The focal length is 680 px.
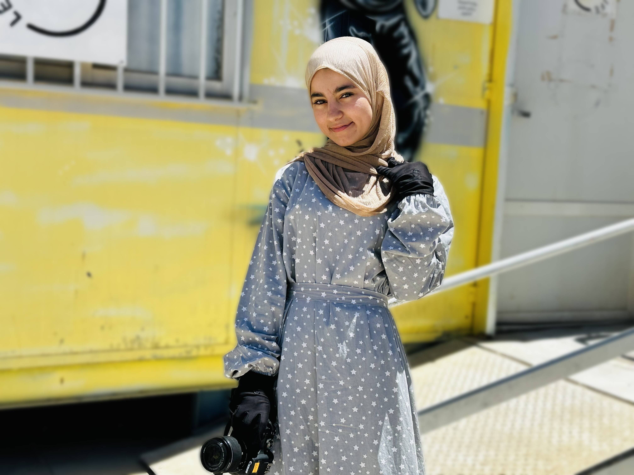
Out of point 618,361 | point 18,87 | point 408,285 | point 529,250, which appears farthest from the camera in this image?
point 529,250

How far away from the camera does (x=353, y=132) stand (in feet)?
5.46

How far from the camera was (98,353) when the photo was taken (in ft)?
11.4

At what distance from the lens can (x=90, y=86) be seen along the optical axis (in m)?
3.34

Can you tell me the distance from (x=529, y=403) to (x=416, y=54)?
84.0 inches

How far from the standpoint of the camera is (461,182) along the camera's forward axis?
14.6 feet

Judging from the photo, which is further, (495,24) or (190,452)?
(495,24)

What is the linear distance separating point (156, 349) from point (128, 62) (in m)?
1.49

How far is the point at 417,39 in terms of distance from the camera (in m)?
4.14

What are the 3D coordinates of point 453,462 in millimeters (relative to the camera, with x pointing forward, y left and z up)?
(3033, -607, -1001)

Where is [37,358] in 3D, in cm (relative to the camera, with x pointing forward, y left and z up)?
(336, 137, -59)

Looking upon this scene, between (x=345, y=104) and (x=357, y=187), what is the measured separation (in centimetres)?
20

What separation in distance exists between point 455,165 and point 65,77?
240cm

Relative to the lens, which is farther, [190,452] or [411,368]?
[411,368]

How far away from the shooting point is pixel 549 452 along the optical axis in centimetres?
304

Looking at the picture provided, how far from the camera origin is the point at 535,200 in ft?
15.6

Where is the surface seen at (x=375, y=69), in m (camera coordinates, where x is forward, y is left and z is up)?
(1.67, -0.14, 0.41)

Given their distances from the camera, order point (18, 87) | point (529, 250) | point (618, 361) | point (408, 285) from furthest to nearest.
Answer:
point (529, 250), point (618, 361), point (18, 87), point (408, 285)

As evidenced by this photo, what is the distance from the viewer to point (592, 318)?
4.95m

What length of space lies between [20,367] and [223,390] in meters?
1.10

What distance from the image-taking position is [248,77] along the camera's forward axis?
367 centimetres

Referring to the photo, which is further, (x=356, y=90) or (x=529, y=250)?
(x=529, y=250)

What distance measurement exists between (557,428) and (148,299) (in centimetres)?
212
